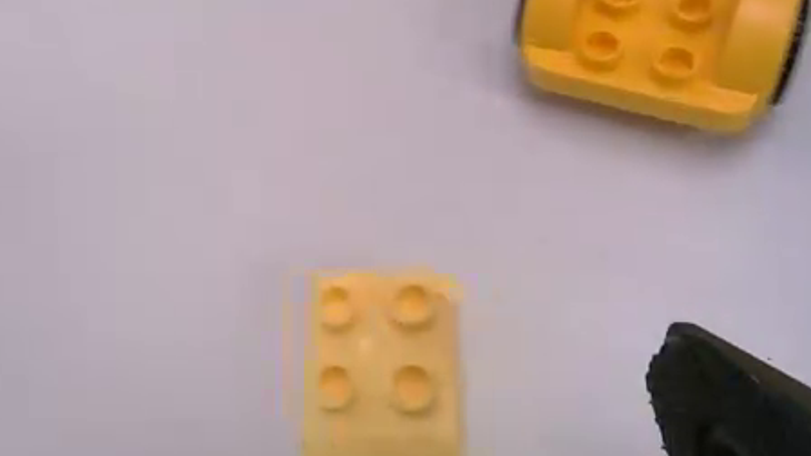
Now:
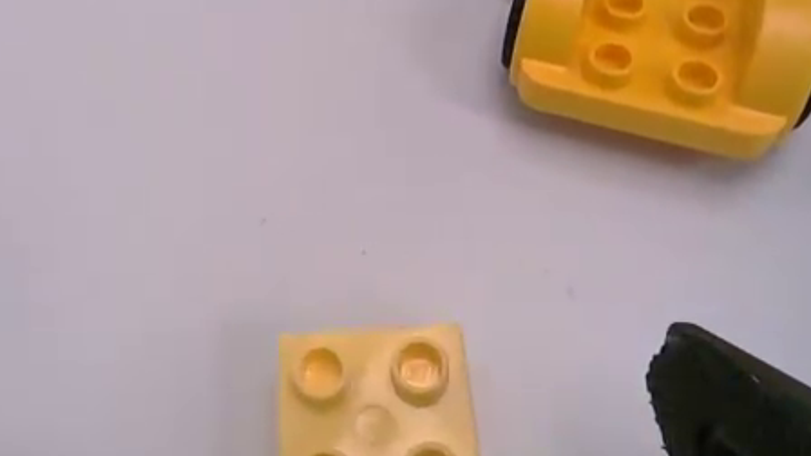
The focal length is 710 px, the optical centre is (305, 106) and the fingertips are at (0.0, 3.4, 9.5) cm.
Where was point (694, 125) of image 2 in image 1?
[675, 104]
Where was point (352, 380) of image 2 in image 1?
[358, 312]
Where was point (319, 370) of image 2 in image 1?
[335, 303]
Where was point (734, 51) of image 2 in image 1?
[718, 35]
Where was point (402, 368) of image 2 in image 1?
[398, 304]
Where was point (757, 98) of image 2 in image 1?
[731, 79]
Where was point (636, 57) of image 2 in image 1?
[624, 43]
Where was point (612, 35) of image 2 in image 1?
[607, 22]
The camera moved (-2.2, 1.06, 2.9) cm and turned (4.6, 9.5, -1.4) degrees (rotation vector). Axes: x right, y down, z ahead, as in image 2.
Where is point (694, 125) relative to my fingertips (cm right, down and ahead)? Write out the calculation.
In image 1: (675, 104)
Lens distortion: small
Corrected for the turn = (675, 104) rotated by (-4.6, -9.5, 1.4) degrees = (536, 167)
Parallax in x = 536 − 694 = -158 px
Pixels from centre = 536 − 305 = 231 px
Depth = (focal length × move right − pixels from centre × move ahead) / parallax = (710 × (-2.2) − 231 × 2.9) / (-158) = (-1562 − 669.9) / (-158) = -2231.9 / (-158) = 14.1 cm
Right of the camera = (x − centre x) × depth / focal length = (694 − 305) × 14.1 / 710 = 7.7 cm
Down from the camera = (y − centre y) × depth / focal length = (125 − 106) × 14.1 / 710 = 0.4 cm
Offset = (right, down, depth) − fingertips = (7.7, 0.4, 14.1) − (0.0, 3.4, 9.5) = (7.7, -3.0, 4.6) cm
If I closed now, would that point be between the fingertips? no
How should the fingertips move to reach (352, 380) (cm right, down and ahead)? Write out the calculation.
In image 1: (358, 312)
Lens distortion: small
Corrected for the turn = (358, 312) rotated by (-4.6, -9.5, 1.4) degrees = (234, 376)
Parallax in x = 234 − 352 = -118 px
Pixels from centre = 234 − 305 = -71 px
Depth = (focal length × move right − pixels from centre × move ahead) / parallax = (710 × (-2.2) − (-71) × 2.9) / (-118) = (-1562 − (-205.9)) / (-118) = -1356.1 / (-118) = 11.5 cm
Right of the camera = (x − centre x) × depth / focal length = (352 − 305) × 11.5 / 710 = 0.8 cm
Down from the camera = (y − centre y) × depth / focal length = (380 − 106) × 11.5 / 710 = 4.4 cm
Offset = (right, down, depth) − fingertips = (0.8, 4.4, 11.5) − (0.0, 3.4, 9.5) = (0.8, 1.0, 2.0) cm
If I closed now, would that point be between the fingertips? maybe
